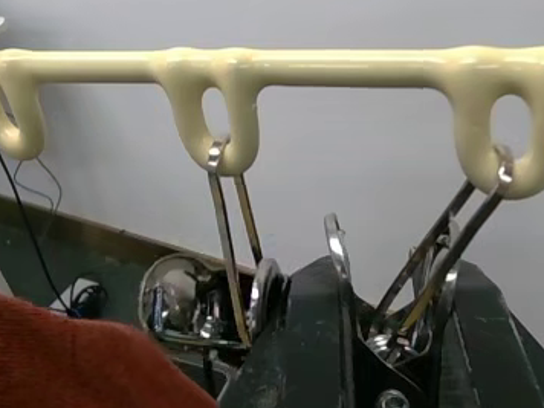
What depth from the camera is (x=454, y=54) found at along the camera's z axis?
7.7 cm

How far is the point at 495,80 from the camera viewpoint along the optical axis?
0.074m

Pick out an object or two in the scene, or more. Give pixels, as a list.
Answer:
- metal clip (434, 263)

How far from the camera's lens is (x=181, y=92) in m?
0.092

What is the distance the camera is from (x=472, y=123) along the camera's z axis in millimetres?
78

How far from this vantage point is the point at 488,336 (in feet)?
0.234

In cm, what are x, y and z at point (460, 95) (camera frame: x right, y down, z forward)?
(2.5, -1.4, 7.6)

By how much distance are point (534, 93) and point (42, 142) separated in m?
0.084

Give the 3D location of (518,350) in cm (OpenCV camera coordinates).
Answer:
(3.0, 1.8, 7.0)

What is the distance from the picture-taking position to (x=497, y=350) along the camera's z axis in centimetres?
7.0

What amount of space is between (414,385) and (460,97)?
0.128 ft

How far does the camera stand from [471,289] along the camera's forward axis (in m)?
0.080

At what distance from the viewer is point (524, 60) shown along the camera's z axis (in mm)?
73
